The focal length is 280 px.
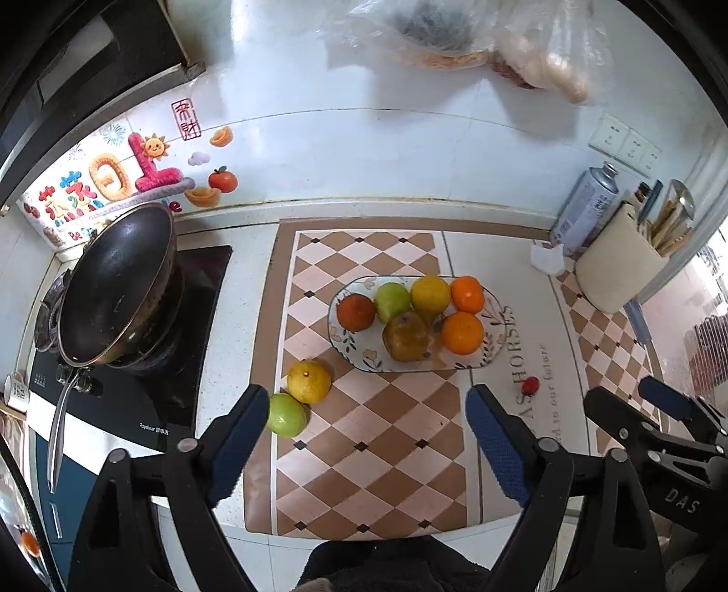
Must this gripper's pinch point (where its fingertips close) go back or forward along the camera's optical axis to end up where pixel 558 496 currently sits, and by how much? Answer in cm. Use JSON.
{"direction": "back", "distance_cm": 8.2}

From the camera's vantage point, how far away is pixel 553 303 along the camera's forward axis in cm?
45.7

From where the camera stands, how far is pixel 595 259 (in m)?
0.419

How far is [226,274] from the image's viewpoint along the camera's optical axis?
473 mm

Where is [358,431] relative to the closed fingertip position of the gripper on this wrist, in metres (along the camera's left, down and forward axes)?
(0.010, 0.130, 0.222)

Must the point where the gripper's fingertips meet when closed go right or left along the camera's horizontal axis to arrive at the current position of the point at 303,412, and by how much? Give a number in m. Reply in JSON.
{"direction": "left", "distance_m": 0.079}

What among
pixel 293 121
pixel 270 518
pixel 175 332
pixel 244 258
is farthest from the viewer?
pixel 244 258

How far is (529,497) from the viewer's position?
54 mm

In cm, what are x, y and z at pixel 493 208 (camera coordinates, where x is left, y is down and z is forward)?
(-26.8, -21.2, 51.8)

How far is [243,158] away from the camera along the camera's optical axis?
1.328 feet

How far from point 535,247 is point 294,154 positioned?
510mm

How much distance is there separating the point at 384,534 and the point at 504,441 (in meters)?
0.326

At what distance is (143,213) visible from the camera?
0.365m

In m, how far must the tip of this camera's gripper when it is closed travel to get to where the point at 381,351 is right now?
0.272

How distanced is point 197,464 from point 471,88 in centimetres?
49.5

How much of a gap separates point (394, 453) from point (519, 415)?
0.658ft

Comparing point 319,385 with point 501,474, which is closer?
point 501,474

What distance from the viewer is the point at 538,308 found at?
450 millimetres

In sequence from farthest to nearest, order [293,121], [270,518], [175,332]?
[175,332], [293,121], [270,518]

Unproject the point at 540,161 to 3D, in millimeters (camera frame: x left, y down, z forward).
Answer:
(-335, -284, 404)

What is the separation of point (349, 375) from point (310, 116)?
1.309 feet

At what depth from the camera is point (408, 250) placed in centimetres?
50.3

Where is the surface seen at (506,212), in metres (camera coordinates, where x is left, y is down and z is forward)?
(-0.303, -0.208, 0.524)

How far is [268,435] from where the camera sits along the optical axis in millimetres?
344

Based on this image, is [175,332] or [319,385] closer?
[319,385]

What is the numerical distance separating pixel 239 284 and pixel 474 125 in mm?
491

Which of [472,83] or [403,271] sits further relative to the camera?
[403,271]
